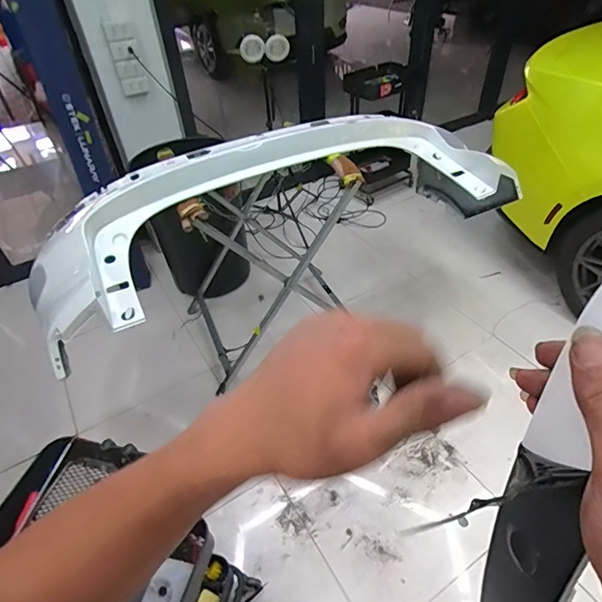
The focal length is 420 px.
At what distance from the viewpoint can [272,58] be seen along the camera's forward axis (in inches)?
81.12

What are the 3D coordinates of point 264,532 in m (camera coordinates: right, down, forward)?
(-0.127, 0.803, 1.466)

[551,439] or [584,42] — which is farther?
[584,42]

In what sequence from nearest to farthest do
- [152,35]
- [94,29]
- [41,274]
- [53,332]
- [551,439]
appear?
1. [551,439]
2. [53,332]
3. [41,274]
4. [94,29]
5. [152,35]

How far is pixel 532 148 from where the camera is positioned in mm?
2126

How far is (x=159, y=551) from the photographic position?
265mm

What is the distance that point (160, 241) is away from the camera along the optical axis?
2411 mm

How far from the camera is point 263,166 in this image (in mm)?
1537

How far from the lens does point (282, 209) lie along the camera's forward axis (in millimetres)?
2904

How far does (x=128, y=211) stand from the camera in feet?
4.617

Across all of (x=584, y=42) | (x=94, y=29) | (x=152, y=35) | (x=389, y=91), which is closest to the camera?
(x=94, y=29)

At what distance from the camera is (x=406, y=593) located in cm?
130.0

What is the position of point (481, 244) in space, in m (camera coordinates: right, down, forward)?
(1.023, -0.319, 2.404)

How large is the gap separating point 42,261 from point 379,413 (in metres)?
1.400

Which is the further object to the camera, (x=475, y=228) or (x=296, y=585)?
(x=475, y=228)

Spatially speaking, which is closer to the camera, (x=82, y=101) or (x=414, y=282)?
(x=82, y=101)

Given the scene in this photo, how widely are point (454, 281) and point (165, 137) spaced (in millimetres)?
1816

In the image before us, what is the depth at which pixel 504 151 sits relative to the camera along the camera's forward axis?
2.208 m

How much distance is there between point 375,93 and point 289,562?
2433mm

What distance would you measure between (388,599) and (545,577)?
130.5 cm

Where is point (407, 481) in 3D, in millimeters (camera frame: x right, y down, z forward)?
(386, 656, 1535)

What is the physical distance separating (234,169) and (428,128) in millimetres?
857

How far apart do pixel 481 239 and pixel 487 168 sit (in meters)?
0.818
